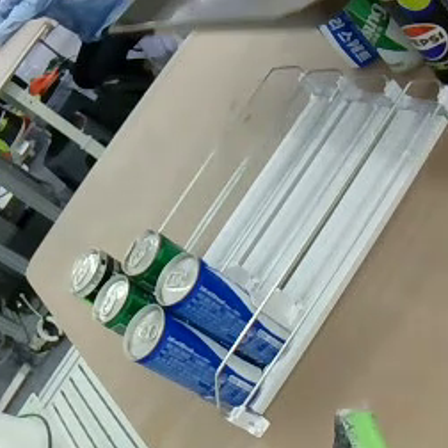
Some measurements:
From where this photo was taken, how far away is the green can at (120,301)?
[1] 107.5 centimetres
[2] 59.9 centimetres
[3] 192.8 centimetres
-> 2
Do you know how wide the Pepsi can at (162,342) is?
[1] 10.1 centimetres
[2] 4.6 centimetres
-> 2
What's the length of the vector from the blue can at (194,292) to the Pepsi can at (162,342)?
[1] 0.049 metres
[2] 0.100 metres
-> 1
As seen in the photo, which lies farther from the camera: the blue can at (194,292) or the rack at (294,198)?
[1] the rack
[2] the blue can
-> 1
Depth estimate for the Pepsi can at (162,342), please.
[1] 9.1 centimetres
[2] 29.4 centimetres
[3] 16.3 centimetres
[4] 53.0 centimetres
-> 4
